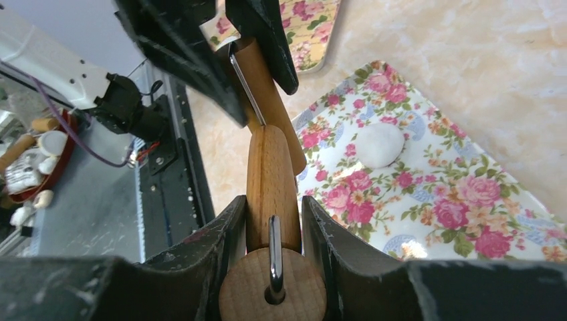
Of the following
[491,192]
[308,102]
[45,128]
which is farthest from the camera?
[45,128]

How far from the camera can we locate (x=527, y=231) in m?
0.242

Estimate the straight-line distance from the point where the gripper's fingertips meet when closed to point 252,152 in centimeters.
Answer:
3.3

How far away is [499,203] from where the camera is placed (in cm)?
25.9

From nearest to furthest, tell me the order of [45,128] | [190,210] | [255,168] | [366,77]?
1. [255,168]
2. [366,77]
3. [190,210]
4. [45,128]

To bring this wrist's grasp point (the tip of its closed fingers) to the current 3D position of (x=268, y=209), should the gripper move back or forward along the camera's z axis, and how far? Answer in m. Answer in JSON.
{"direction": "back", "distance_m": 0.026}

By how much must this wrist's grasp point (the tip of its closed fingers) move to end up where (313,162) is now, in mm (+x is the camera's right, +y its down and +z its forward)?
(43, -20, 229)

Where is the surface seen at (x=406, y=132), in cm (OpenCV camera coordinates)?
(14.1, -3.4, 33.0)

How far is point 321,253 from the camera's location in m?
0.084

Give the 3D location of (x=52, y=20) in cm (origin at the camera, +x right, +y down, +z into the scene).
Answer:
(-52.4, -32.2, 64.7)

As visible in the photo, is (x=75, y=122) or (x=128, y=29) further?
(x=75, y=122)

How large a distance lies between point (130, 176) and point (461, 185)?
1.908 ft

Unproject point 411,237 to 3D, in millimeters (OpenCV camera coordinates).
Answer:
(127, 74, 286)

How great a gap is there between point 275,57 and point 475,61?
0.272 meters

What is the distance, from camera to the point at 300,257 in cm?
9.2

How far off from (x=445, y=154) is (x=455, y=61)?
121 millimetres

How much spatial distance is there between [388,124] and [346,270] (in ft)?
0.961

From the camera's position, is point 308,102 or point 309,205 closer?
point 309,205

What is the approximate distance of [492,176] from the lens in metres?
0.267

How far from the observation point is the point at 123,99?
19.63 inches

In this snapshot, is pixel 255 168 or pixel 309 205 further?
pixel 255 168

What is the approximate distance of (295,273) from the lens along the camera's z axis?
0.292 ft

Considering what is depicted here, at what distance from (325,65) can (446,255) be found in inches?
11.99

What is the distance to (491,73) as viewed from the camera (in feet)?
1.016

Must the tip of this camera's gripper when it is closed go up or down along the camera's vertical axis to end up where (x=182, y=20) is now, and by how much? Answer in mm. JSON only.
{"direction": "up", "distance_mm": 90}

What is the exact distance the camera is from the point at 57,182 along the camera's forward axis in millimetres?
764
